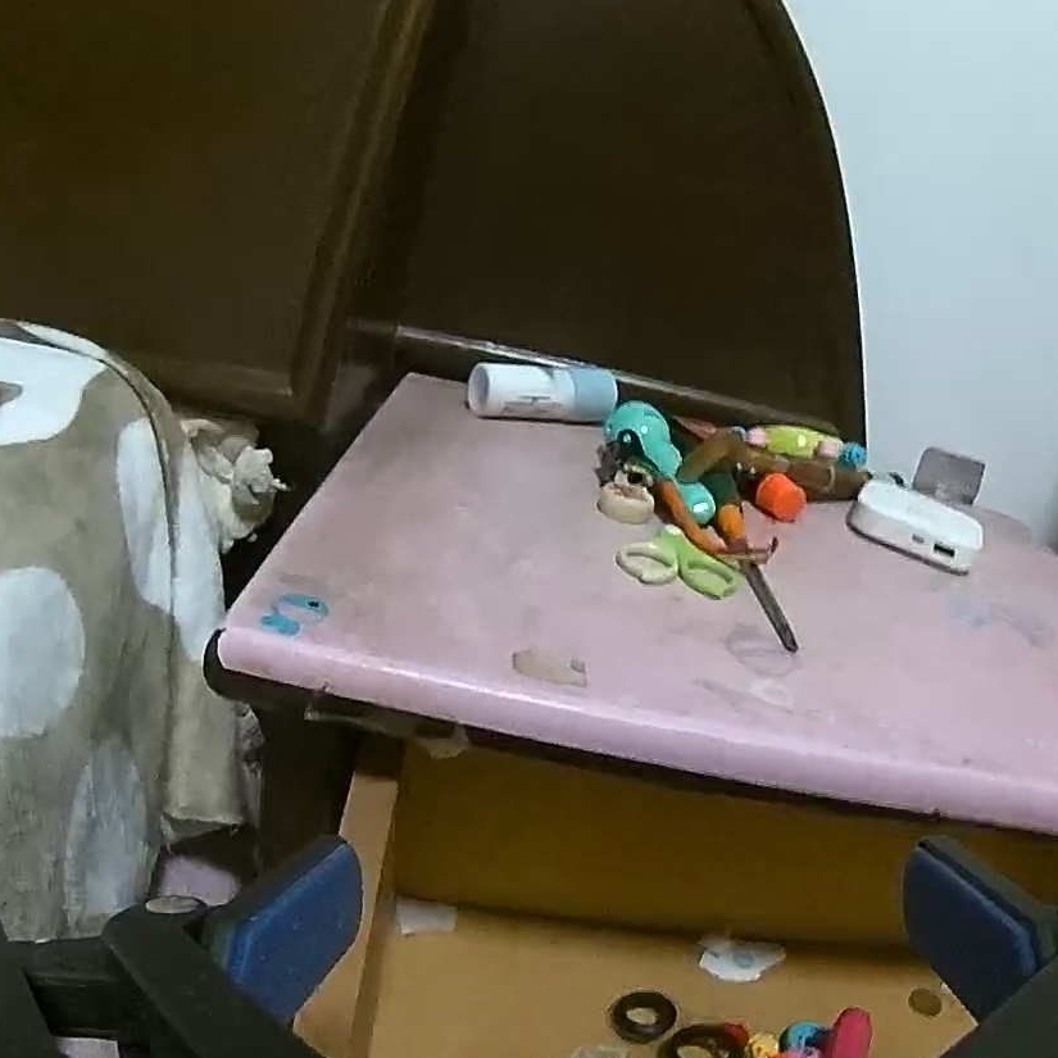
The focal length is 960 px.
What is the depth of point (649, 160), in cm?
55.9
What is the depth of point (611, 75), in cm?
53.0
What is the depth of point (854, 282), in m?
0.599
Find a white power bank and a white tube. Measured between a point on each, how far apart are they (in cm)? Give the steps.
White power bank: at (913, 529), depth ≈ 52.8 cm
White tube: at (541, 394), depth ≈ 56.9 cm
Offset in the image plane ≈ 23.1 cm
Depth offset = 56.9 - 52.8 = 4.1 cm
Straight-line distance = √(offset in the image plane² + depth offset²) = √(23.1² + 4.1²) = 23.5 cm
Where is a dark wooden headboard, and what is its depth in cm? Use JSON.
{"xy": [259, 86], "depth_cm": 40.6}
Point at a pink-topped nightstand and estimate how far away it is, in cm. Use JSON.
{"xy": [900, 689], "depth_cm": 37.5}
